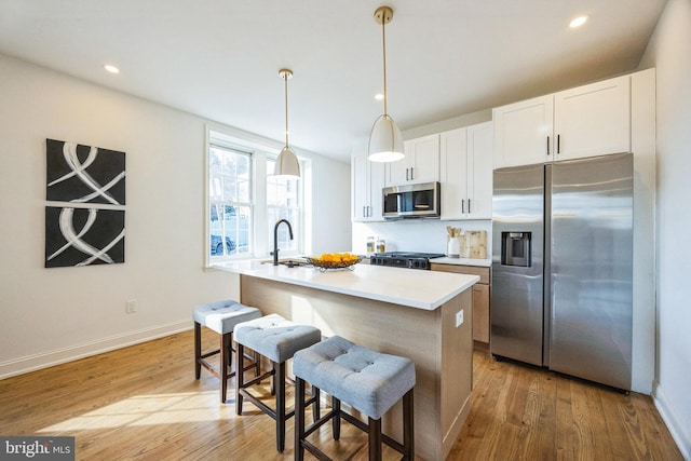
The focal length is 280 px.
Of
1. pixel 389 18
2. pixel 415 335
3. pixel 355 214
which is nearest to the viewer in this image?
pixel 415 335

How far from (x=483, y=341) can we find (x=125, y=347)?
366 cm

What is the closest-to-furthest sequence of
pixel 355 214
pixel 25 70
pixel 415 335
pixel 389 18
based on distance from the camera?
1. pixel 415 335
2. pixel 389 18
3. pixel 25 70
4. pixel 355 214

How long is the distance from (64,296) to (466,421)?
139 inches

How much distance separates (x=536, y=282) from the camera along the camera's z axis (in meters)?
2.41

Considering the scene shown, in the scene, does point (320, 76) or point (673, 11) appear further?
point (320, 76)

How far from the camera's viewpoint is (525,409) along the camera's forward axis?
6.22 feet

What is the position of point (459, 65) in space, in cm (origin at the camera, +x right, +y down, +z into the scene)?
(99, -144, 244)

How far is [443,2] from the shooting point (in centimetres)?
177

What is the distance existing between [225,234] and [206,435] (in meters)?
2.78

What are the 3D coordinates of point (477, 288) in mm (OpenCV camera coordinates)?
(1316, 580, 2783)

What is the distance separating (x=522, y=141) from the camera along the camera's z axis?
258 cm

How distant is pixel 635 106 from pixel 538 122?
604 millimetres

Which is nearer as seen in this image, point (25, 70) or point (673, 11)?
point (673, 11)

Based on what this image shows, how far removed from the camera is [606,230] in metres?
2.12

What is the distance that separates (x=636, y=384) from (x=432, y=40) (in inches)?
118

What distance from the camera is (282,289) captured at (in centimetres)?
225

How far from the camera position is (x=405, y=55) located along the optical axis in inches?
90.8

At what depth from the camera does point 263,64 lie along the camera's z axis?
2.43 metres

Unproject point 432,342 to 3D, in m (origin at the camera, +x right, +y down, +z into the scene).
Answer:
(0.45, 0.58, 1.44)

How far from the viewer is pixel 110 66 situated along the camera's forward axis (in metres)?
2.47

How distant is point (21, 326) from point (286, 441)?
101 inches
